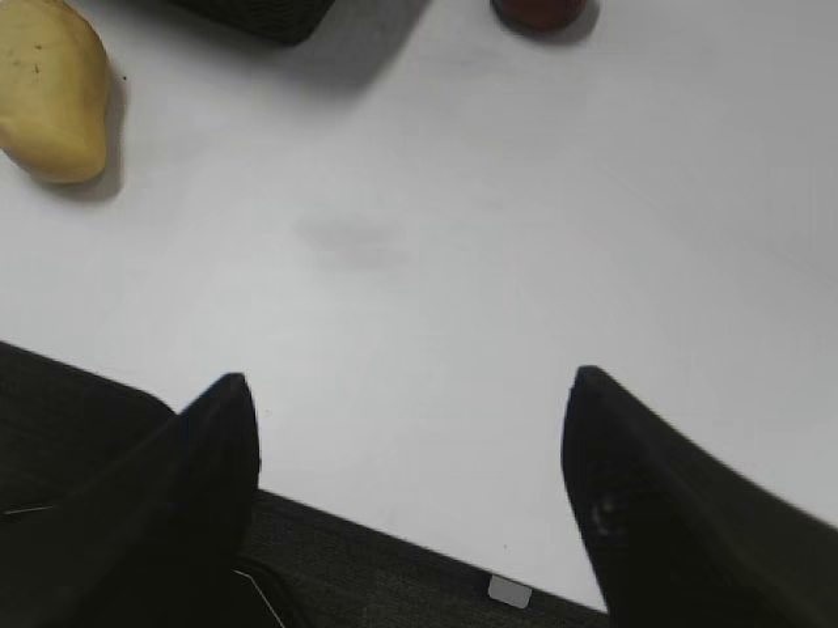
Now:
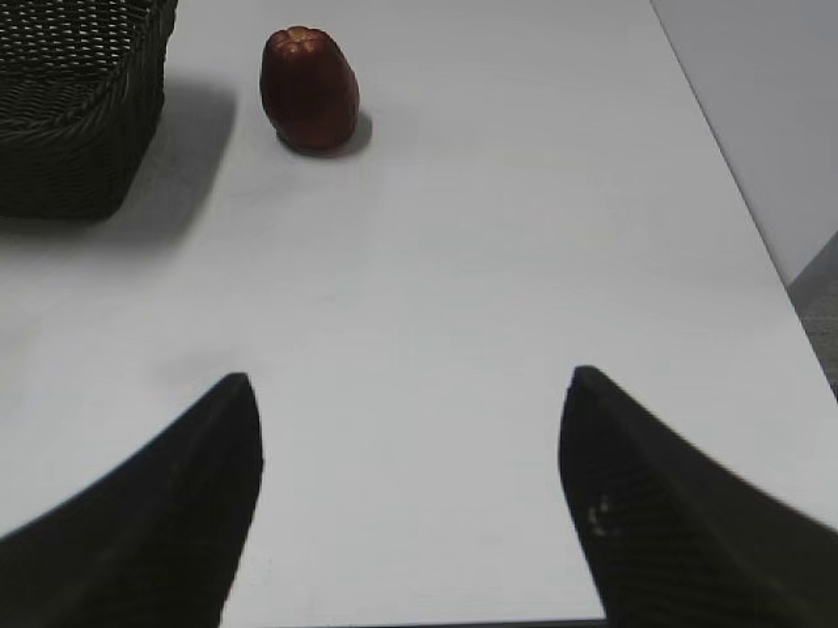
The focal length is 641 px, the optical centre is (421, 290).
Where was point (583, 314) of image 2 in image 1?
[772, 313]
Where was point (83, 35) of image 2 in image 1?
out of view
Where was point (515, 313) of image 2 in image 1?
[693, 286]
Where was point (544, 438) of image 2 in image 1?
hidden
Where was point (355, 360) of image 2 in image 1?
[504, 282]
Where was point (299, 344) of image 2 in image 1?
[451, 246]
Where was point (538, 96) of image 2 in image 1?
[810, 29]
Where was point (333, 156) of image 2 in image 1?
[545, 40]
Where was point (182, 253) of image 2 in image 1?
[360, 108]
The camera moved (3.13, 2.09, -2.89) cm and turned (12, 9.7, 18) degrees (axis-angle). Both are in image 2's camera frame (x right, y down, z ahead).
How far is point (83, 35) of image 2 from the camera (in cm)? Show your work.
In image 1: out of view, so can't triangulate
Depth by eye: about 45.5 cm
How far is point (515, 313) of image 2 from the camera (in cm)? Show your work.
In image 1: (693, 286)
Lens distortion: small
With the camera's turn undone = (693, 286) rotated by (-12, -9.7, -18) degrees = (582, 352)
Disparity in x = 582 - 515 = 67 px
Pixels from centre = 582 - 421 = 161 px
Depth = (focal length * move right - pixels from centre * move ahead) / disparity = (641 * 3.13 - 161 * (-2.89)) / 67 = (2006.33 - (-465.29)) / 67 = 2471.62 / 67 = 36.9 cm
